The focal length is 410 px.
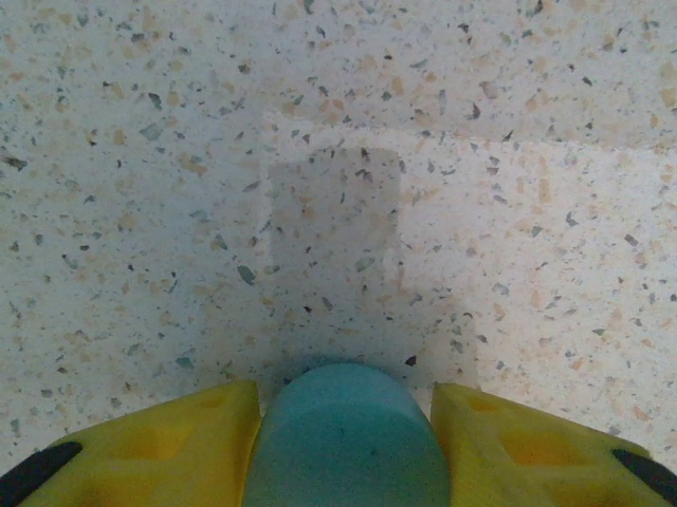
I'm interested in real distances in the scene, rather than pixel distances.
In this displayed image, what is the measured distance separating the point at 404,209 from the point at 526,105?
3.6 centimetres

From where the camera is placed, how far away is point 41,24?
0.089 m

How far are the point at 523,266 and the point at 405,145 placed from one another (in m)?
0.040

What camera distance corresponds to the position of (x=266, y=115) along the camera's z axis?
9.2 cm

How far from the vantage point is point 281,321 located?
98 mm

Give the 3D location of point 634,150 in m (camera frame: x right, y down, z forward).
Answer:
(0.068, -0.024, 0.094)

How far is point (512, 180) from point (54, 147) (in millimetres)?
105

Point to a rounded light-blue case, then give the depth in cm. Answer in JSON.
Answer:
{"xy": [348, 443], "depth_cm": 6.9}

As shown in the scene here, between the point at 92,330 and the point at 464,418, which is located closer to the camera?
the point at 464,418

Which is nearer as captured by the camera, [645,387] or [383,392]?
[383,392]

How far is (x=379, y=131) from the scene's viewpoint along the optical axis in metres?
0.093

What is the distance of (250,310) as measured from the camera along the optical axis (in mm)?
98

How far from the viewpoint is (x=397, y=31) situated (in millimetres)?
90

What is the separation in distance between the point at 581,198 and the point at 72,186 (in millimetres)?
117

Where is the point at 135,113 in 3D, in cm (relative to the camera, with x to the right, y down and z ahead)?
(-4.5, -3.1, 9.2)

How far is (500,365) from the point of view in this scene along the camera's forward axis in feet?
0.328

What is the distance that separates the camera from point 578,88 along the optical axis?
9.2 cm
